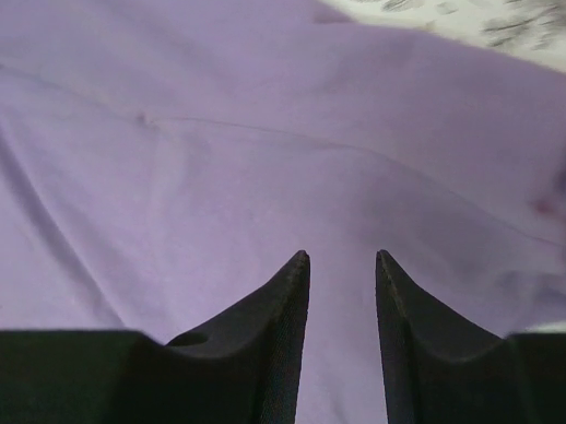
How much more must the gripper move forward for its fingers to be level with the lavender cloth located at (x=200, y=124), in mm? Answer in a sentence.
The gripper's remaining advance to be level with the lavender cloth located at (x=200, y=124) is 94 millimetres.
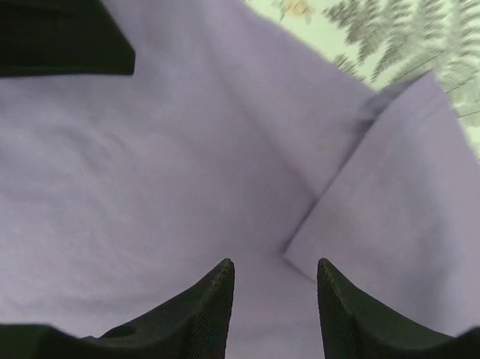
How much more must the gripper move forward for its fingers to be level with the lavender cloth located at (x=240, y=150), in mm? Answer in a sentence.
The gripper's remaining advance to be level with the lavender cloth located at (x=240, y=150) is 98 millimetres.
